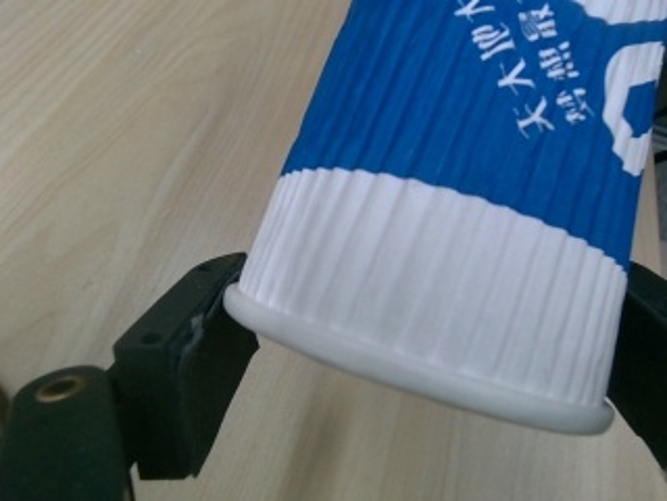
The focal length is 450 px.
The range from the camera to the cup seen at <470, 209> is 5.2 cm.
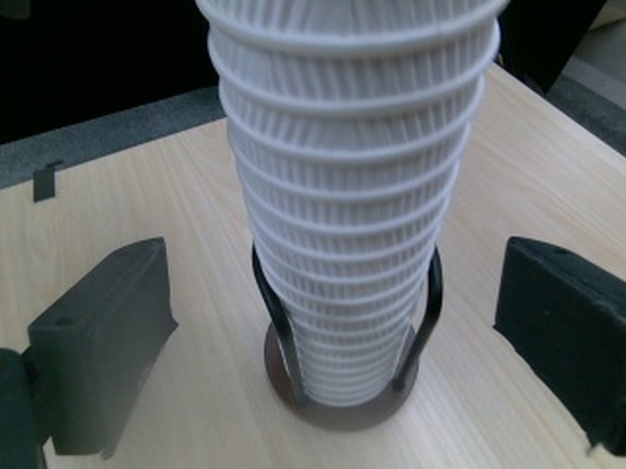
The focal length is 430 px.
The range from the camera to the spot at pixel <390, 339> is 20.7 cm.
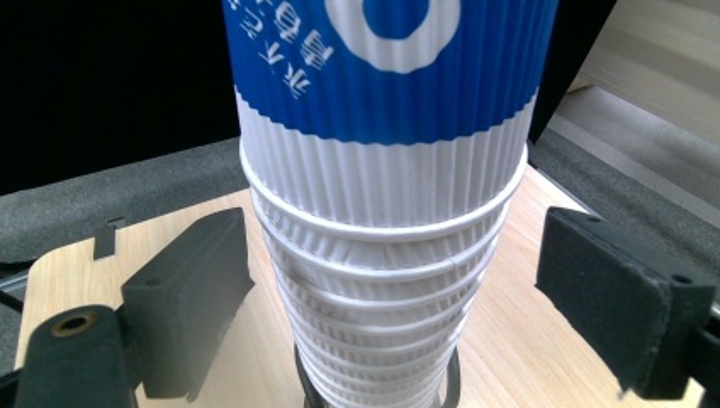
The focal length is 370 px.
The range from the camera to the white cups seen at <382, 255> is 6.9 cm.
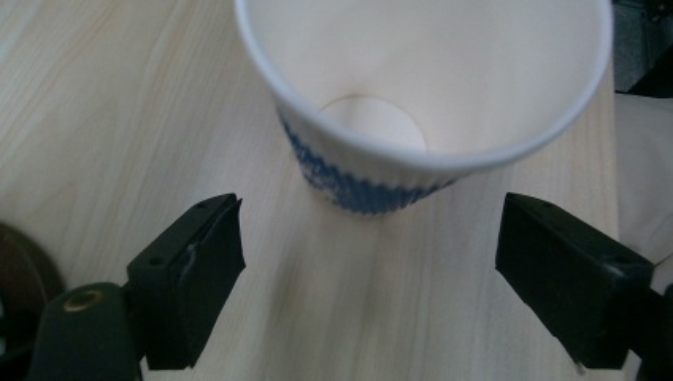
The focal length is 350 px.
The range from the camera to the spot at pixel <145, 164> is 14.8 cm.
